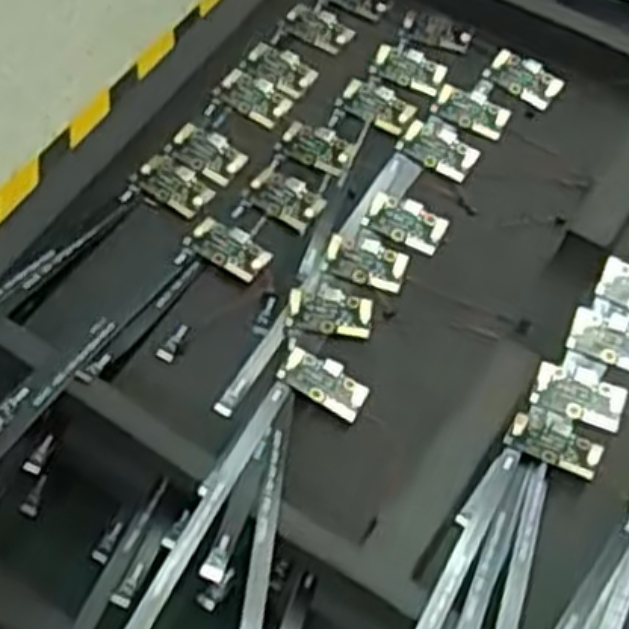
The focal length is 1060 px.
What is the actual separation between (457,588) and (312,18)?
0.308m

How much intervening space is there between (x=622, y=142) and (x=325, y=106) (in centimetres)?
14.7

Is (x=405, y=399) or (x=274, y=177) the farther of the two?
(x=274, y=177)

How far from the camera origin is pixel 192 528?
39.5 centimetres

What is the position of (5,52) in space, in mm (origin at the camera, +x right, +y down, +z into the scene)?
(-495, -420, 1663)

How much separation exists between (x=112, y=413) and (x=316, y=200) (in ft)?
0.470

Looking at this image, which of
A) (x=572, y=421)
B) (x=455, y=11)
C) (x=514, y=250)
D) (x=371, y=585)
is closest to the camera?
(x=371, y=585)

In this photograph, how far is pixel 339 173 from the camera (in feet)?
1.647

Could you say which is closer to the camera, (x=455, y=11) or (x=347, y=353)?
(x=347, y=353)

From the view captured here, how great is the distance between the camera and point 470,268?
1.587 feet

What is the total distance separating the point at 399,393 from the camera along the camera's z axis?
17.62 inches

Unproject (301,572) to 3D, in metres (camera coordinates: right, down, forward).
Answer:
(-0.005, 0.099, 0.416)

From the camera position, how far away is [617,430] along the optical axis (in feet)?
1.446

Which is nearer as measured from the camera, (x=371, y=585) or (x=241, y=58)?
(x=371, y=585)

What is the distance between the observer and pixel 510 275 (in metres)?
0.482

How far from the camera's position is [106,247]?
0.472 metres

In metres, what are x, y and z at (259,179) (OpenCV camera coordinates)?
(-0.026, -0.065, 0.499)

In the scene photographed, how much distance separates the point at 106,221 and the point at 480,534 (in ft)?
0.701

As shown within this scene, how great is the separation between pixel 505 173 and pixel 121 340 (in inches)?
7.90

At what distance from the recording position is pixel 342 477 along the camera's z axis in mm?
424

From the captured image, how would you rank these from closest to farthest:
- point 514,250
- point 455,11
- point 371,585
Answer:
1. point 371,585
2. point 514,250
3. point 455,11

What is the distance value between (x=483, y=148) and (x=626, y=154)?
0.069 metres

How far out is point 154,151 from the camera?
1.659ft
